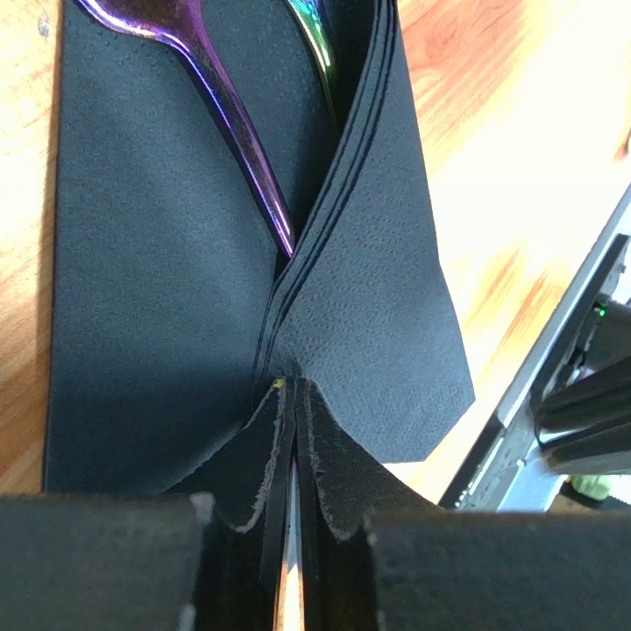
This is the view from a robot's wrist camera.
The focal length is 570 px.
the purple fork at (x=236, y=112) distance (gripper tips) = 7.4 cm
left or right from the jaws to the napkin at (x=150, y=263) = Left
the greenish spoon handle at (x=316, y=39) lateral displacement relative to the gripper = Right by 0.4 cm
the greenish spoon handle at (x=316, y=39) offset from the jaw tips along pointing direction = 3.5 cm
